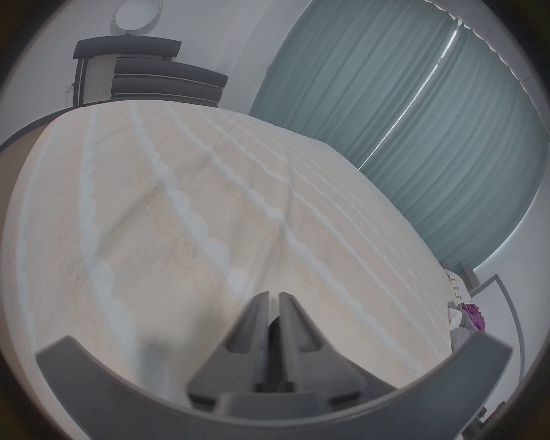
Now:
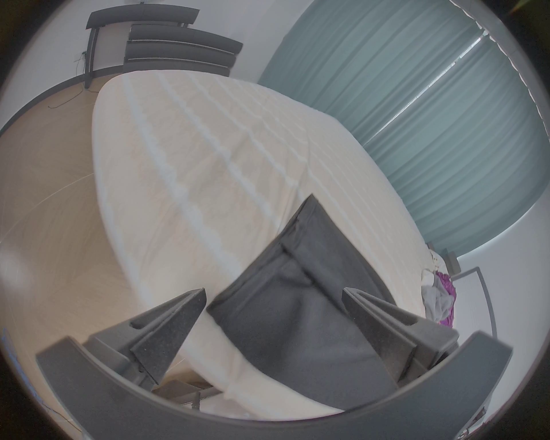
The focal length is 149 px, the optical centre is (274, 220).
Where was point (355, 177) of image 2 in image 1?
[363, 216]
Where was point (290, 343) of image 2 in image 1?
out of view
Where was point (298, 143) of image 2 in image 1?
[271, 183]
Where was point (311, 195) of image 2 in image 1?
[288, 304]
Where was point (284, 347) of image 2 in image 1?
out of view
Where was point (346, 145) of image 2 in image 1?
[343, 171]
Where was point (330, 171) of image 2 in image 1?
[328, 221]
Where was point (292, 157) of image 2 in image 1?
[253, 215]
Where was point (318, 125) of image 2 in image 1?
[306, 151]
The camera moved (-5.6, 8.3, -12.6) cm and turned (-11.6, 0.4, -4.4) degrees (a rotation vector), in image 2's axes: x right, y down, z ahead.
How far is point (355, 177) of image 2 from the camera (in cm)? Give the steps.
Same point in image 1: (363, 216)
Lens distortion: too large to triangulate
Estimated depth ≈ 43.9 cm
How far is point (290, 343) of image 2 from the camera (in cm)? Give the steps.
Same point in image 1: out of view, so can't triangulate
Estimated depth ≈ 11.0 cm
